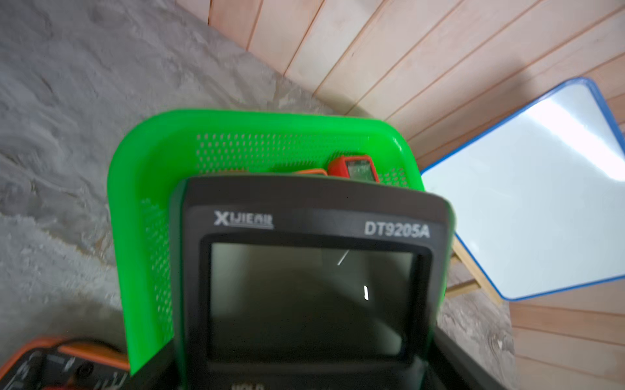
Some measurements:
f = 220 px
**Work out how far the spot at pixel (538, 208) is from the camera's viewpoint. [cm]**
The spot at pixel (538, 208) sits about 31.4 cm away.

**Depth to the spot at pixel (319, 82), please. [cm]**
About 39.2 cm.

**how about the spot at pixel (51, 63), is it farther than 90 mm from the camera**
Yes.

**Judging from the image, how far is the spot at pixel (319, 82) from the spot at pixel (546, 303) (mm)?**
Estimated: 732 mm.

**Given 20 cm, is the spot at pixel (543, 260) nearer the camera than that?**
No.

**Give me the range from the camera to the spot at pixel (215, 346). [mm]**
Roughly 60 mm.

